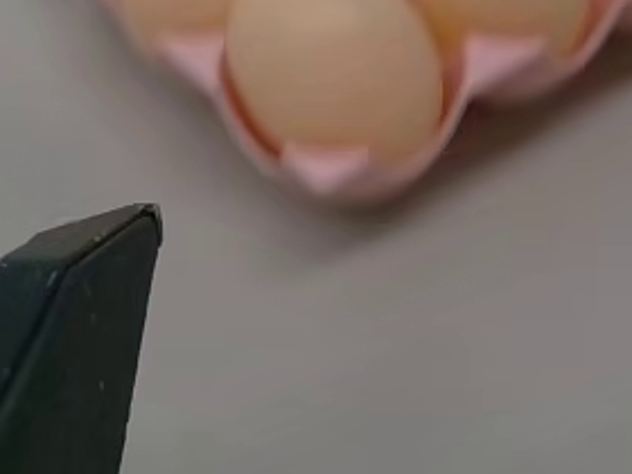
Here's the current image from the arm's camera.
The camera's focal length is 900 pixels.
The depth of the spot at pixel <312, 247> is 18.5 centimetres.
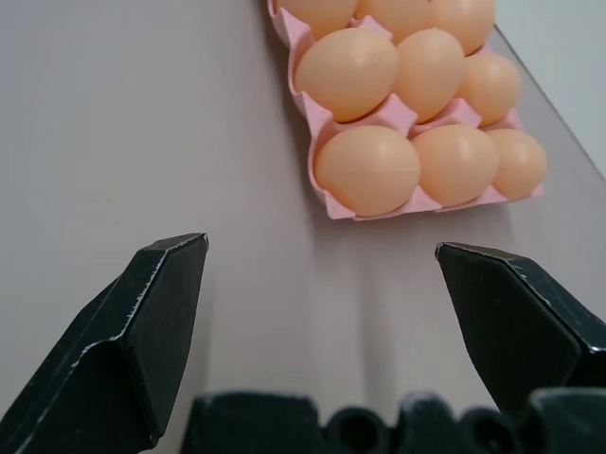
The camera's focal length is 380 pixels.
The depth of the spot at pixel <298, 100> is 17.0 centimetres.
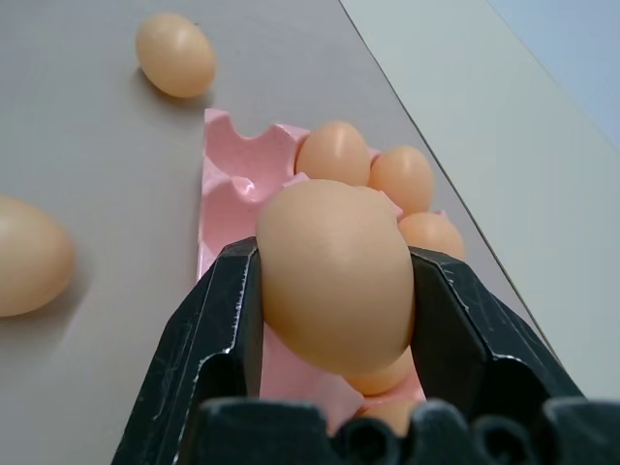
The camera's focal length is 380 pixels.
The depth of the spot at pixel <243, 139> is 19.8 centimetres.
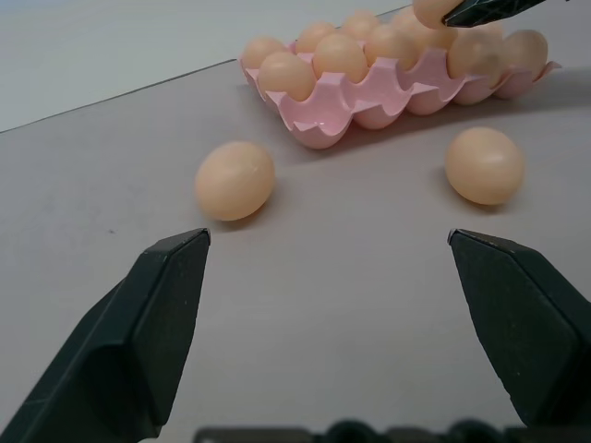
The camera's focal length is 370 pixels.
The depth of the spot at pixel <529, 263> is 7.4 centimetres.
